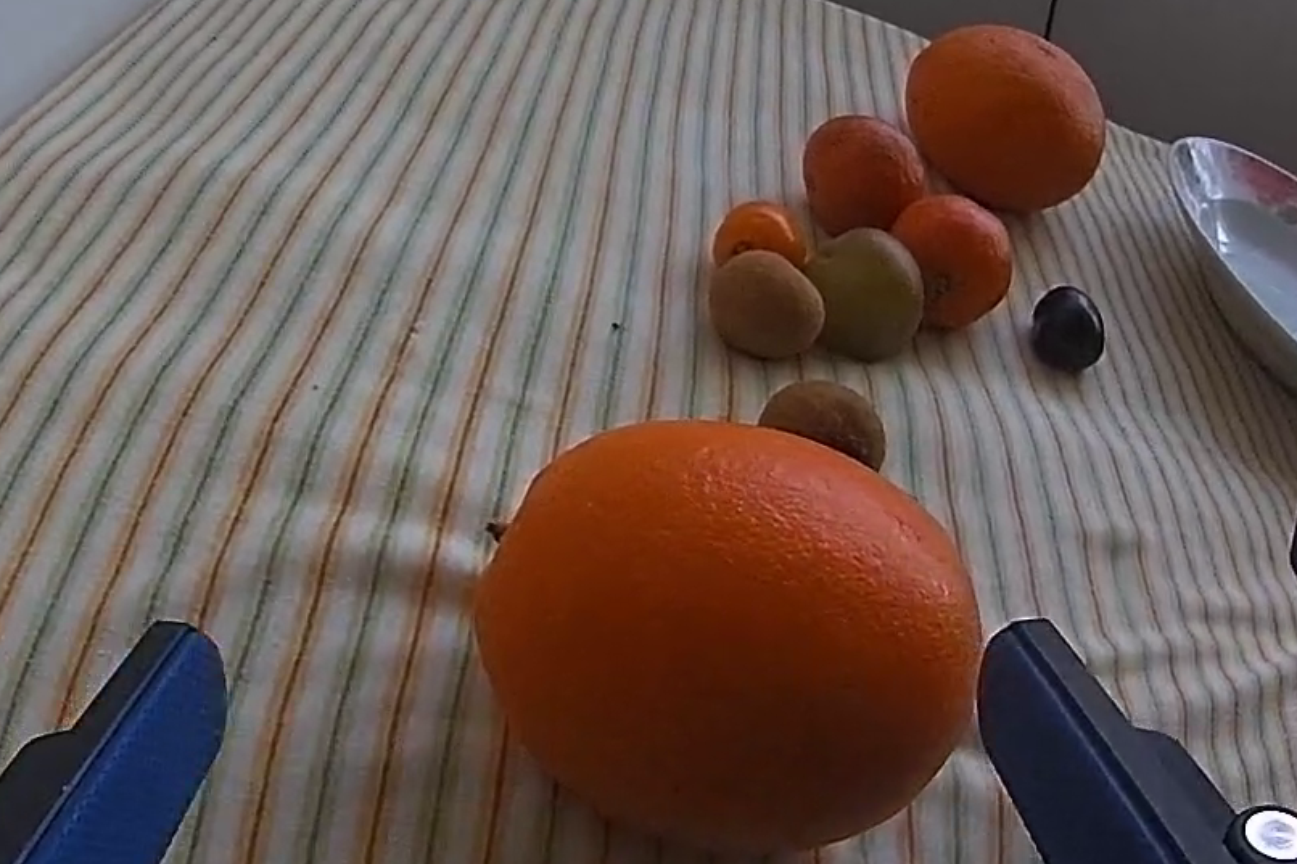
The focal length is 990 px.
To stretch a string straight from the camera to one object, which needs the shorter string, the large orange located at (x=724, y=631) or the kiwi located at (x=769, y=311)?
the large orange
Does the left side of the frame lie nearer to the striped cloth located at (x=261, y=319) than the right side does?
yes
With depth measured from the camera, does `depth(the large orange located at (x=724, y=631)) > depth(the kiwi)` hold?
no
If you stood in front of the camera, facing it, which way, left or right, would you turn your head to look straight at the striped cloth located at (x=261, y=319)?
right
